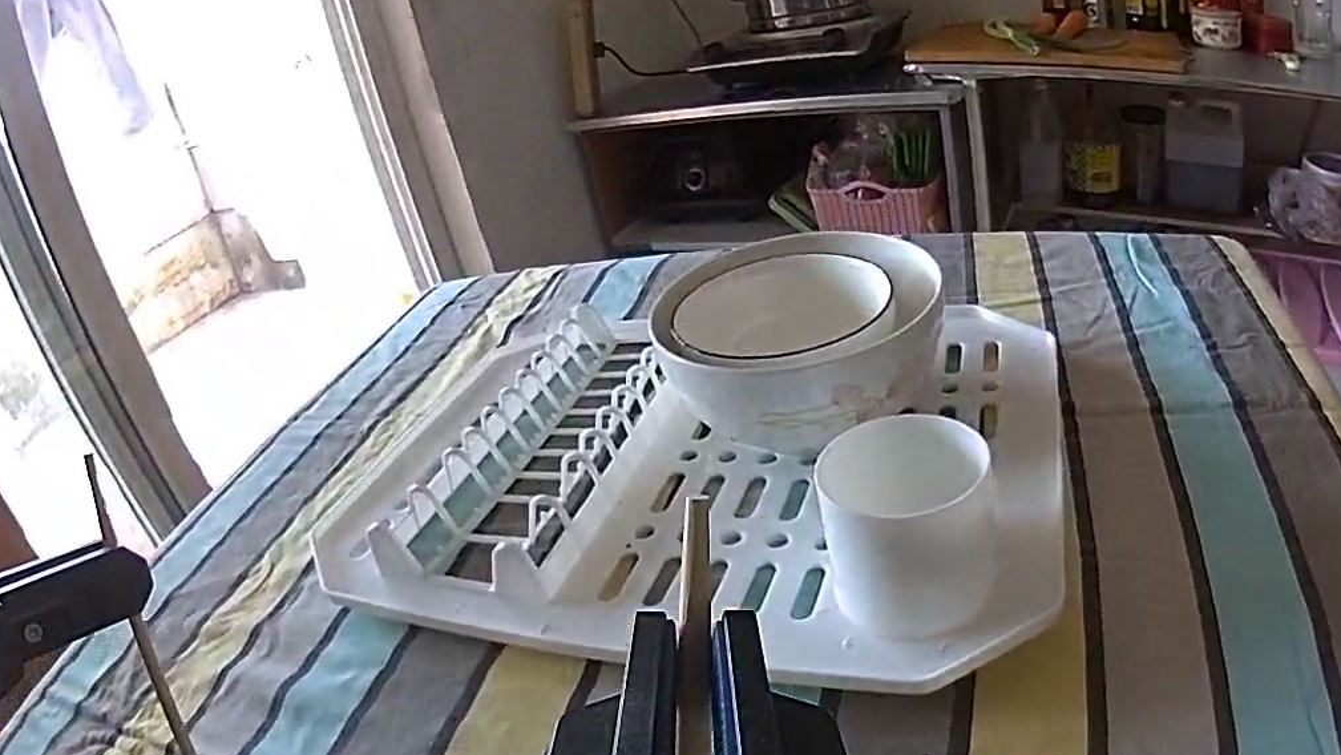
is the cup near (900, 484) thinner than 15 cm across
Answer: Yes
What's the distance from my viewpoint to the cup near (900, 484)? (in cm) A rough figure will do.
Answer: ~32 cm
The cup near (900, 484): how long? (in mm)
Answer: ~88 mm
